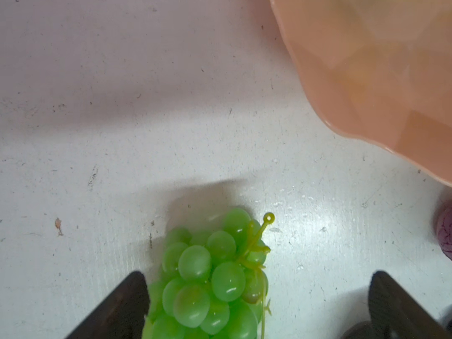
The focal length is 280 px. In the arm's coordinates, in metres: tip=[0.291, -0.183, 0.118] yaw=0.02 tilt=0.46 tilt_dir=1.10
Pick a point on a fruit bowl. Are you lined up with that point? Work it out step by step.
Fruit bowl: pixel (436, 71)
Going straight down, the gripper lands at: (218, 196)
Gap right in the image ~ 0.161 m
Gap up in the image ~ 0.083 m
Image right, in the arm's axes = (cos(yaw), sin(yaw)) = (cos(0.02), sin(0.02)) = (1.000, 0.020)
Image up, in the arm's axes = (-sin(yaw), cos(yaw)) = (-0.020, 1.000)
Move = gap right * image right + gap up * image up = 0.161 * (1.000, 0.020) + 0.083 * (-0.020, 1.000) = (0.159, 0.086) m
New position = tip + move = (0.291, -0.183) + (0.159, 0.086) = (0.450, -0.097) m
Distance to move = sqrt(0.159**2 + 0.086**2) = 0.181 m
Lined up (within 0.02 m)? 0.181 >= 0.02, so no
